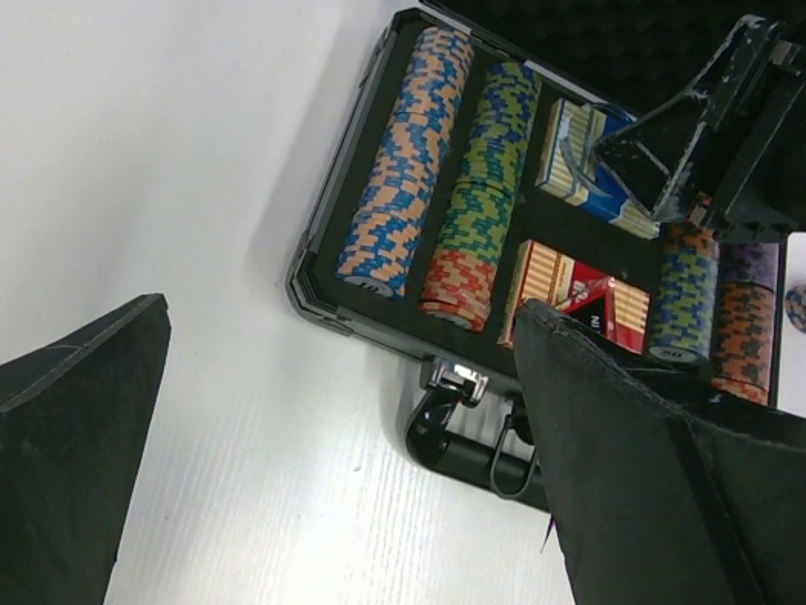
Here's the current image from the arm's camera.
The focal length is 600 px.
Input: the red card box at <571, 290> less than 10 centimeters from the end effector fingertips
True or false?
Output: False.
